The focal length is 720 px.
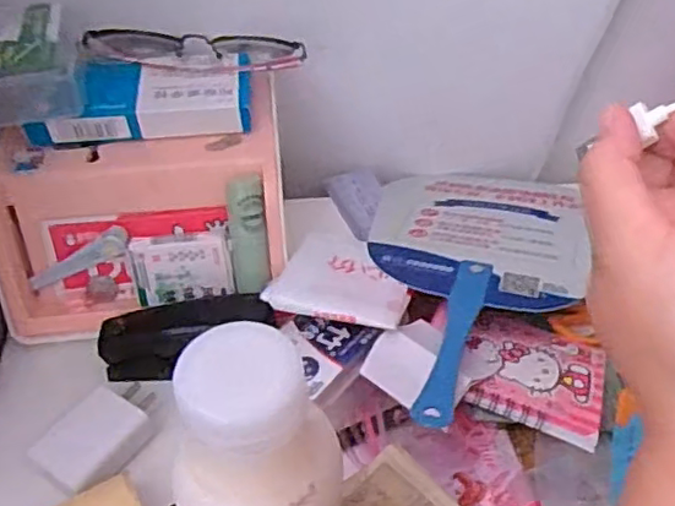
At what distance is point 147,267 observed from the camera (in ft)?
1.440

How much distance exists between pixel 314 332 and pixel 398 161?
0.686 feet

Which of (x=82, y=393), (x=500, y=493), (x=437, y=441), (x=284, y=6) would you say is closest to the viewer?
(x=500, y=493)

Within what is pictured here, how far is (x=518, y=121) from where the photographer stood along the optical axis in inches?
21.19

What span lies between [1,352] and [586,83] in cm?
42.2

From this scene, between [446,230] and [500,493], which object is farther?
[446,230]

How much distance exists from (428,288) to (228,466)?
21.9 centimetres

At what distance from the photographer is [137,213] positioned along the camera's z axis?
1.484ft

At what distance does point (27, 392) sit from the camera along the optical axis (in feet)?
1.366

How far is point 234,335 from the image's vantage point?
226 millimetres

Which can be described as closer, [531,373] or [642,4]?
[531,373]

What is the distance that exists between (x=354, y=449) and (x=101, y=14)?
349mm

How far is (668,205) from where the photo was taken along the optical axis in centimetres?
25.4

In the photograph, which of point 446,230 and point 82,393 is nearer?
point 82,393

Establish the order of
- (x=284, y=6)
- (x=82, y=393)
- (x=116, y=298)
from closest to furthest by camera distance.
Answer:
(x=82, y=393) → (x=116, y=298) → (x=284, y=6)

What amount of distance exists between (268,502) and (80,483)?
17.3 centimetres

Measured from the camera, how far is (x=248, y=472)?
227 millimetres

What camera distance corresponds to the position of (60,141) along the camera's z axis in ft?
1.465

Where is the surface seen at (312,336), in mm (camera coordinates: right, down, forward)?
(-13, 47, 404)

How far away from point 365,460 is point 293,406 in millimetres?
158

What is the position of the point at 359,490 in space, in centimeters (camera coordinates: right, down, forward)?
(1.2, 11.9, 35.2)

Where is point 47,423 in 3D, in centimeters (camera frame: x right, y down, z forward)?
(-15.5, 9.3, 39.8)

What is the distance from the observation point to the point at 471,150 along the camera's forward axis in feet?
1.835
